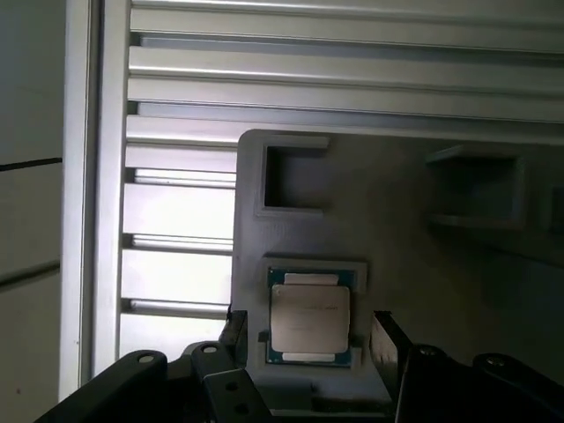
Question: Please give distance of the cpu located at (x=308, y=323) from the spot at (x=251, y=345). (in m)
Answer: 0.037 m

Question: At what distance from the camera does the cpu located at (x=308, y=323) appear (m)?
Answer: 0.187 m

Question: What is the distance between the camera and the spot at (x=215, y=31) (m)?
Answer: 0.200 m

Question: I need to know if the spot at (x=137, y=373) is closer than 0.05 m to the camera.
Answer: Nope

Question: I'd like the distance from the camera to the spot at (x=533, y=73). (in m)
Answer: 0.199 m

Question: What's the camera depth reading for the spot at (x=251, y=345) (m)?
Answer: 0.198 m

